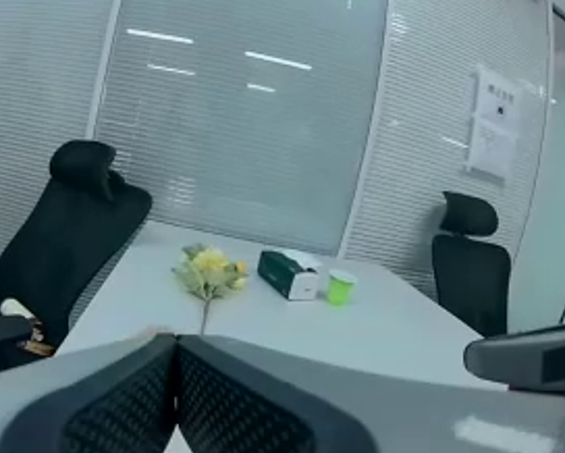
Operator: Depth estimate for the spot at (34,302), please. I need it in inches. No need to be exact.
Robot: approximately 29 in
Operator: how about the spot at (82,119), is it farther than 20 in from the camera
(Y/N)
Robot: Y
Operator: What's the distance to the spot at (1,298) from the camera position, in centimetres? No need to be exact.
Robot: approximately 79 cm
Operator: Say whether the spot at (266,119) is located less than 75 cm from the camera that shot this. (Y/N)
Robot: N
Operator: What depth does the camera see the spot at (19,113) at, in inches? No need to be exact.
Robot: approximately 35 in
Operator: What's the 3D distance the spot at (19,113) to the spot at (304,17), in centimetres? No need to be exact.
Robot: approximately 121 cm
